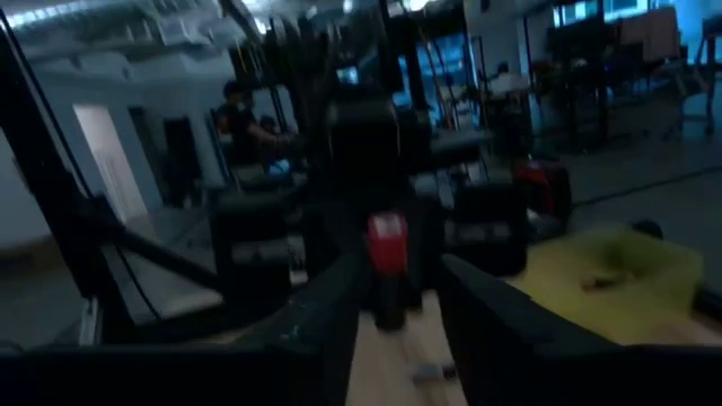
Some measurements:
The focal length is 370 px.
What distance is the spot at (x=140, y=77) from the camera at in metres? Round it. Leave out the unit.
=> 4.2
Give me the depth of the spot at (x=208, y=111). Give it in metres. Round it. Leave out the unit.
=> 4.4
I'm trying to tell which is farther from the camera, the spot at (x=109, y=150) or the spot at (x=451, y=234).
=> spot at (x=109, y=150)
How far is the spot at (x=94, y=335) from where the picture was taken in metres? Round it. Leave out the unit.
=> 0.5
For this image, determine the depth of the spot at (x=19, y=231). Give it in metres. Round it. Leave out the unit.
=> 4.0
What is the distance between the camera and the spot at (x=161, y=28) in metres? Round it. Leave out the unit.
=> 4.1
What's the straight distance from the spot at (x=208, y=111) over to the spot at (x=19, y=231) in metres? Round it. Leave out the unit.
=> 2.4
How far apart, point to point, are the spot at (x=451, y=234) and the spot at (x=109, y=150) in metres? Round it. Leave out the unit.
=> 5.0
